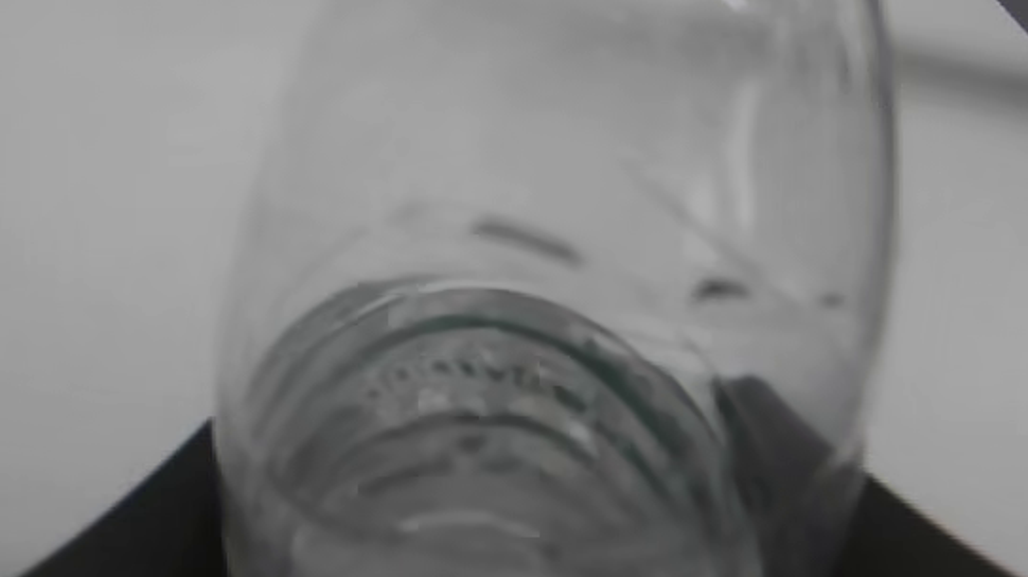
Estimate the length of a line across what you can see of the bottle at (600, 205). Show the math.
True size ≈ 20.1 cm
Endpoints: (259, 176), (891, 230)
Apparent size = √((891 - 259)² + (230 - 176)²) = 634 px
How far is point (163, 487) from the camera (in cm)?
9.1
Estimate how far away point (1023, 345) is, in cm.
26.0
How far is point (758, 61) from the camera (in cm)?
39.7
